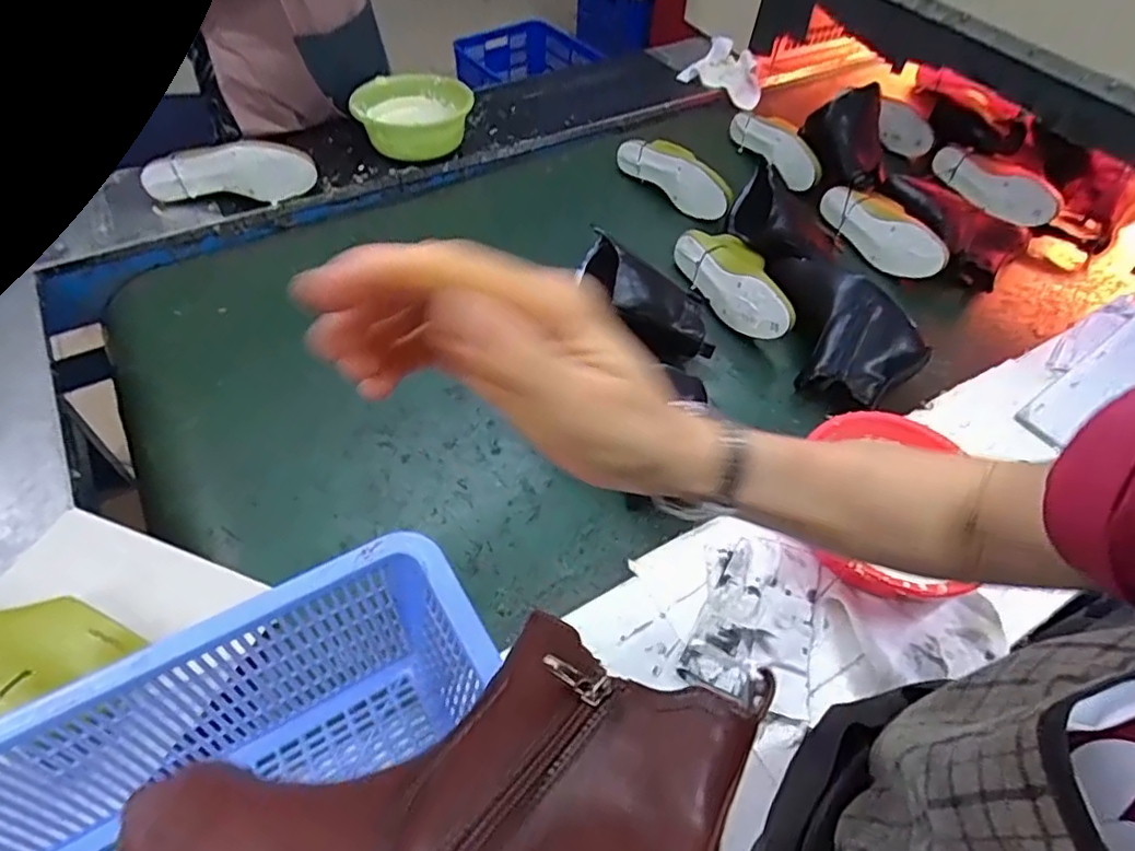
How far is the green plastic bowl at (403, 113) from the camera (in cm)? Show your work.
Edges: (348, 106), (473, 106)
True span ≈ 20.8 cm
Apparent span = 473 - 348 = 125 px
Focal length ≈ 650 px
Distance = focal length · true span / apparent span = 650 · 20.8 / 125 = 108.2 cm
